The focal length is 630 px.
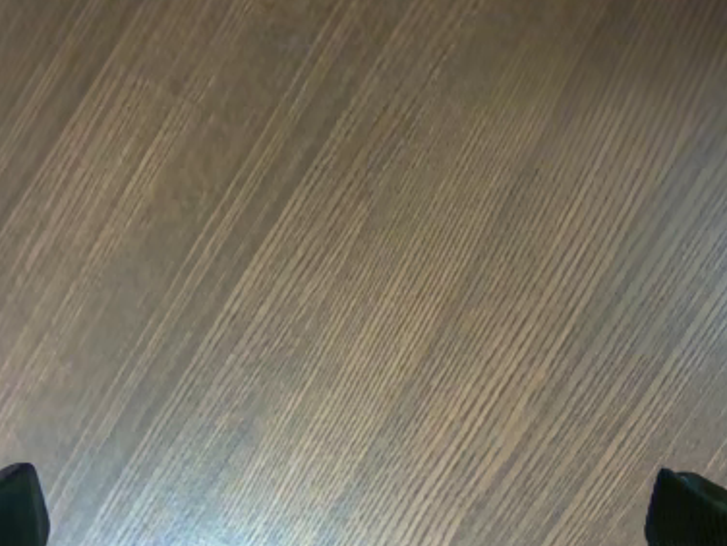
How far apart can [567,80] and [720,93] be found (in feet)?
0.203

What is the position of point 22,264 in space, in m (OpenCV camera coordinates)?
(-0.170, -0.004, 0.311)

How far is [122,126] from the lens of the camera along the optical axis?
1.004ft

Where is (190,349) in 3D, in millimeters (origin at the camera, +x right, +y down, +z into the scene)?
(-81, 36, 294)

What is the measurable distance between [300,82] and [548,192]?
0.124 metres

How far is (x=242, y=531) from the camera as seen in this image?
11.22 inches

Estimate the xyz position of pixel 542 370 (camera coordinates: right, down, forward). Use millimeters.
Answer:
(76, 41, 266)

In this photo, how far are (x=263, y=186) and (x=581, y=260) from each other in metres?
0.145

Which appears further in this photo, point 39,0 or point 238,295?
point 39,0

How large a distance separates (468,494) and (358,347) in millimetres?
78

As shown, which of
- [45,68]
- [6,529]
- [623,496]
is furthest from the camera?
[45,68]

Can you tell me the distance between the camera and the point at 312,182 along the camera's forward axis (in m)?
0.288

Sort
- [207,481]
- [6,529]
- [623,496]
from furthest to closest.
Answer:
[207,481] → [623,496] → [6,529]

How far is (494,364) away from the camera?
0.884 ft

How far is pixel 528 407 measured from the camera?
0.266 m

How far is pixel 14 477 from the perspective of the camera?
0.086 m

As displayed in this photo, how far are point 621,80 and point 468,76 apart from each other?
0.065 m

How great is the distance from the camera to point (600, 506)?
0.259m

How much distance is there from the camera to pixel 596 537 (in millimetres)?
259

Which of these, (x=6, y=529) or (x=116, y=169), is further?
(x=116, y=169)

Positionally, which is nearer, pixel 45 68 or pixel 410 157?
pixel 410 157

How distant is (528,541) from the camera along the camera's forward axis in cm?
26.3

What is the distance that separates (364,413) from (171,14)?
21.3 centimetres
